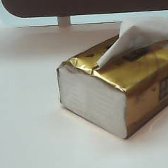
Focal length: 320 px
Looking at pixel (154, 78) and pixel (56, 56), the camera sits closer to pixel (154, 78).
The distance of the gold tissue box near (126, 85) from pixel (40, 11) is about 32.4 centimeters.
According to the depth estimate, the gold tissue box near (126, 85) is 31.3 centimeters from the camera.
